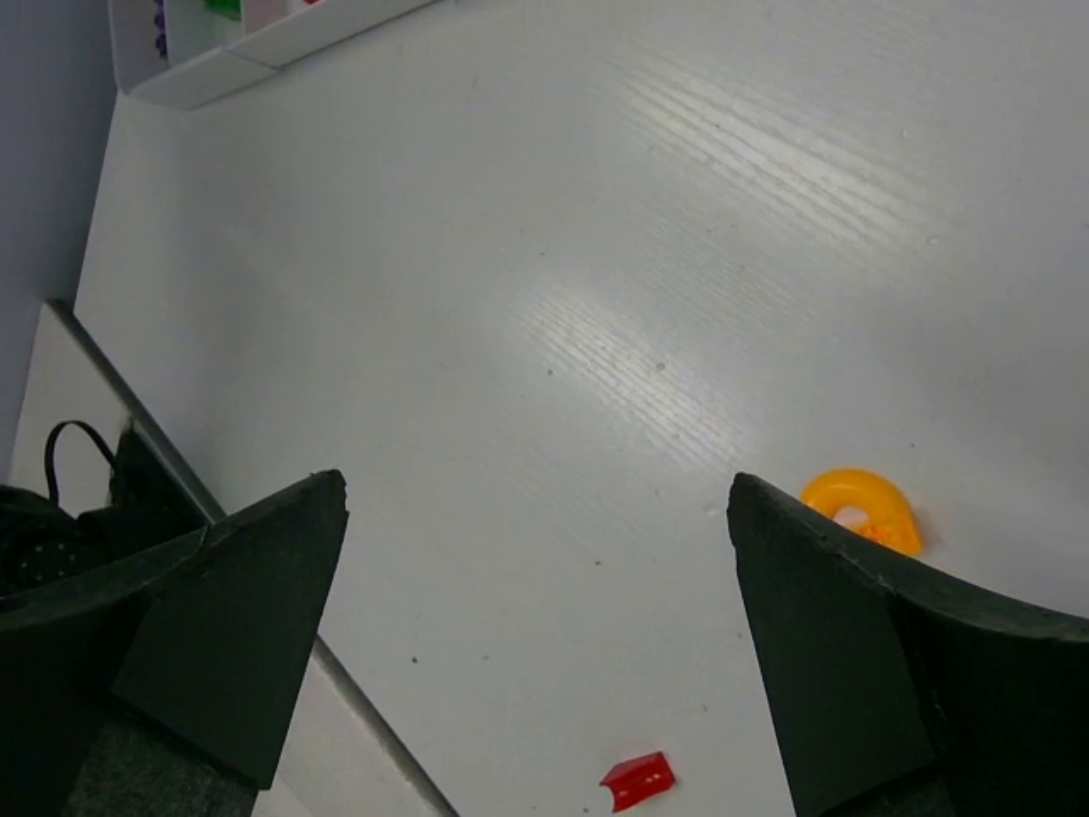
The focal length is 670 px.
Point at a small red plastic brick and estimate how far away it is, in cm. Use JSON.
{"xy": [637, 778], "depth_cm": 33.8}
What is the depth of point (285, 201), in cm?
46.0
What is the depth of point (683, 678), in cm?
33.0
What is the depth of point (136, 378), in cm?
59.7
